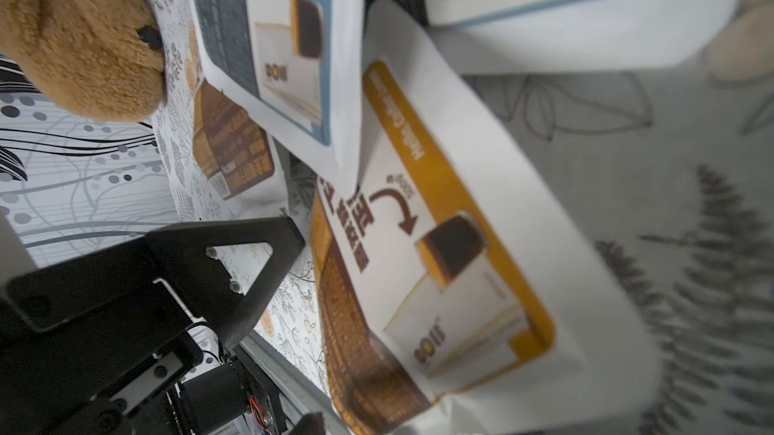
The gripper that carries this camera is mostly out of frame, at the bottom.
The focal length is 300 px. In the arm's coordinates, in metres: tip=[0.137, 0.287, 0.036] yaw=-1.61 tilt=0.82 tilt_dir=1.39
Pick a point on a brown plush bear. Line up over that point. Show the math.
Brown plush bear: pixel (85, 45)
Going straight down, the gripper lands at: (407, 429)
Offset right in the image ≈ -0.365 m
Offset up in the image ≈ 0.155 m
Image right, in the arm's axes = (cos(yaw), sin(yaw)) = (cos(-1.61), sin(-1.61)) = (-0.039, -0.999)
Image up, in the arm's axes = (-sin(yaw), cos(yaw)) = (0.999, -0.039)
Move = offset right × image right + offset up × image up = -0.365 × (-0.039, -0.999) + 0.155 × (0.999, -0.039) = (0.169, 0.359) m
Goal = tip + move = (0.137, 0.287) + (0.169, 0.359) = (0.306, 0.646) m
Length of the move = √(0.169² + 0.359²) = 0.397 m
Lined up to begin with (within 0.02 m)? 0.397 ≥ 0.02, so no
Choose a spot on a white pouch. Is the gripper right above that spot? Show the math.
White pouch: pixel (484, 329)
Going straight down, the gripper lands at: (407, 429)
Offset right in the image ≈ 0.028 m
Offset up in the image ≈ 0.052 m
Image right, in the arm's axes = (cos(yaw), sin(yaw)) = (cos(-1.61), sin(-1.61)) = (-0.039, -0.999)
Image up, in the arm's axes = (-sin(yaw), cos(yaw)) = (0.999, -0.039)
Move = offset right × image right + offset up × image up = 0.028 × (-0.039, -0.999) + 0.052 × (0.999, -0.039) = (0.051, -0.030) m
Goal = tip + move = (0.137, 0.287) + (0.051, -0.030) = (0.188, 0.257) m
Length of the move = √(0.051² + (-0.030)²) = 0.059 m
Lined up (within 0.02 m)? 0.059 ≥ 0.02, so no
